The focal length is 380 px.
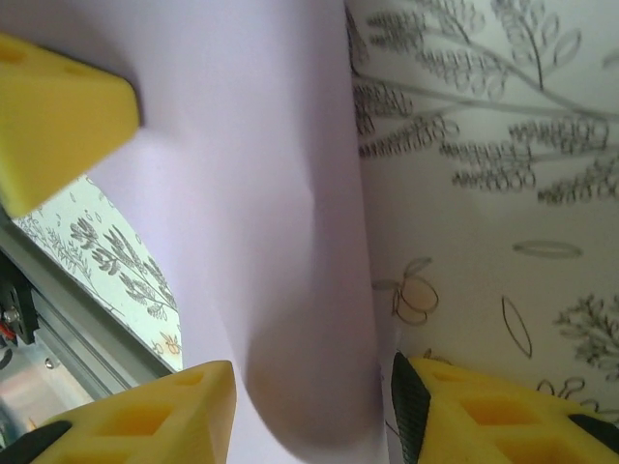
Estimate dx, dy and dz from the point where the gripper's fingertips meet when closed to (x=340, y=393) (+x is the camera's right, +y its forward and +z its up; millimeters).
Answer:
(6, 7, -8)

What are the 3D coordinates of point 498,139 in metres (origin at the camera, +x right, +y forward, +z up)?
(0.035, 0.071, 0.017)

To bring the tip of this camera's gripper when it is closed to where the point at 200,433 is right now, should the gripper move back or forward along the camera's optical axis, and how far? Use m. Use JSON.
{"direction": "back", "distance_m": 0.029}

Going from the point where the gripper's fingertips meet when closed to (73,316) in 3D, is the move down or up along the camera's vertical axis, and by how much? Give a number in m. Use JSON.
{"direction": "down", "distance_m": 0.023}

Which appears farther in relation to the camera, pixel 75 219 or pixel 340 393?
pixel 75 219

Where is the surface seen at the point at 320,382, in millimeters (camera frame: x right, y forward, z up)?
(2, 101, -40)

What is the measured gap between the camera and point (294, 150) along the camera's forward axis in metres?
0.088

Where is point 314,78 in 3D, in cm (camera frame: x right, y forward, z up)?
(0.1, 8.2, 3.3)

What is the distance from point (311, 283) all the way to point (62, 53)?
0.293ft

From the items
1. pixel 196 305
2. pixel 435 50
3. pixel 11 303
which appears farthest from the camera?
pixel 11 303

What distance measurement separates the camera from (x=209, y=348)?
145mm

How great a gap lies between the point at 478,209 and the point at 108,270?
0.185 m

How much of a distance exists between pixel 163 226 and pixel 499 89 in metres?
0.114

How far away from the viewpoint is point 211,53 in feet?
0.295

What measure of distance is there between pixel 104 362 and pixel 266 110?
231 mm

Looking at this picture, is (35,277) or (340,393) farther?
(35,277)

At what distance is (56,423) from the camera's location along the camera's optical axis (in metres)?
0.062

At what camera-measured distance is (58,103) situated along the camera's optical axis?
84 mm

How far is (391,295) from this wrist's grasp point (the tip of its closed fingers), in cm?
2.7

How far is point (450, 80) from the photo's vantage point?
7.3cm

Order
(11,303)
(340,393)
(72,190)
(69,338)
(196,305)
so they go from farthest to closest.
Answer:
(11,303) > (69,338) > (72,190) > (196,305) > (340,393)

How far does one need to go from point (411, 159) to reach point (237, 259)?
0.057 metres

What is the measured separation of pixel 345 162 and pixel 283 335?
0.050 meters

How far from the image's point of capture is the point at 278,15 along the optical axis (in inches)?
3.10

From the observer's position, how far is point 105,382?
0.837 feet

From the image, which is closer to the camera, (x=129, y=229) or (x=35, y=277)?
(x=129, y=229)

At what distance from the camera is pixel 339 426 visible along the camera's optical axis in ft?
0.338
